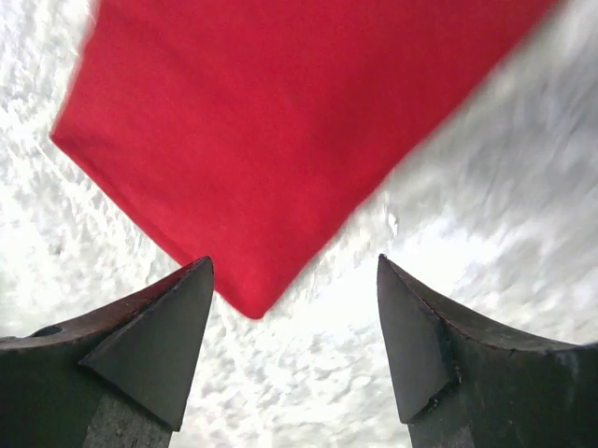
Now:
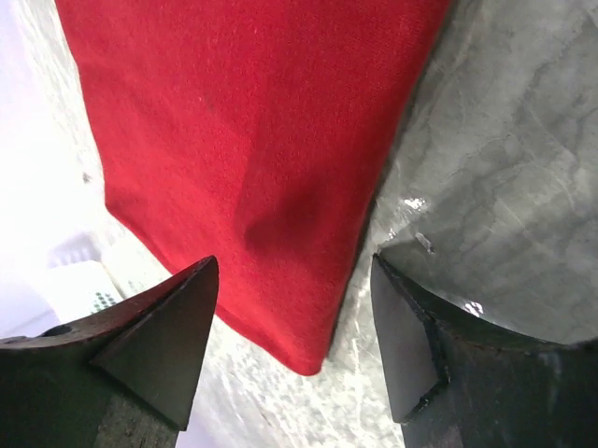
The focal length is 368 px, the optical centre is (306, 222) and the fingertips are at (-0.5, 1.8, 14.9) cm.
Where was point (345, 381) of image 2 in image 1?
[278, 326]
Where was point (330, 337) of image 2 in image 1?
[285, 287]
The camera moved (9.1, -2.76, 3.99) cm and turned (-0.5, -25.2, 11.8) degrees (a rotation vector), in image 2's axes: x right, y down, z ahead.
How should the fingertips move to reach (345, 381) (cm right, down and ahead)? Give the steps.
Match in image 1: (278, 326)
Lens distortion: small
With the camera's turn undone = (278, 326) rotated by (0.5, 25.2, -11.8) degrees = (469, 317)
Shift in x = 469 - 345 = 124 px
Pixels from centre = 469 - 306 = 163 px
Depth = (focal length * move right - pixels from centre * move ahead) / shift = (368 * 9.1 - 163 * 3.99) / 124 = (3348.8 - 650.37) / 124 = 2698.43 / 124 = 21.8 cm
Right of the camera = (x - centre x) * depth / focal length = (345 - 306) * 21.8 / 368 = 2.3 cm
Down from the camera = (y - centre y) * depth / focal length = (381 - 222) * 21.8 / 368 = 9.4 cm
Offset = (right, down, depth) - fingertips = (2.3, 9.4, 21.8) - (-0.5, 1.8, 14.9) = (2.8, 7.6, 6.9) cm
Between the fingers? no
